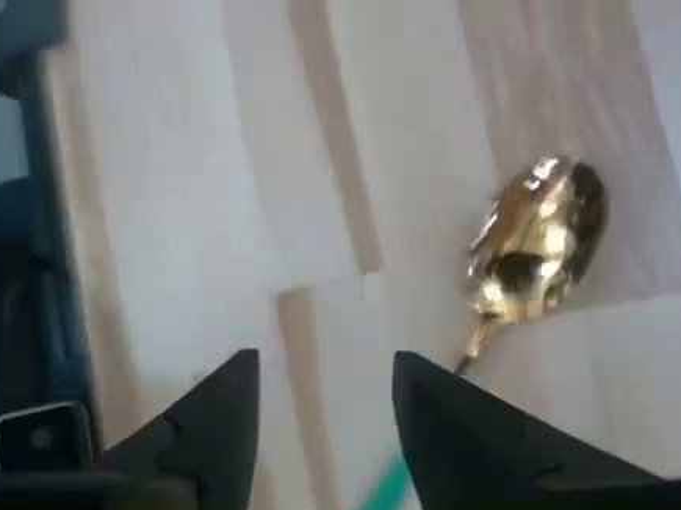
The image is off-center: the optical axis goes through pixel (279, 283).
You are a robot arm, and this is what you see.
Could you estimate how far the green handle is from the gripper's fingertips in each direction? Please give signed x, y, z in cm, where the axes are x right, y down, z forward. [2.4, 6.0, 6.5]
